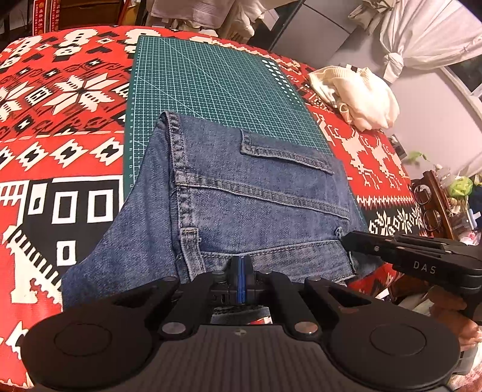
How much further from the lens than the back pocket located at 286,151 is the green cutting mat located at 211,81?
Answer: About 6.0 centimeters
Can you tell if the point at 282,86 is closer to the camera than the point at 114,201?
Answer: No
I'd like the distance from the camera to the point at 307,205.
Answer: About 21.5 centimeters
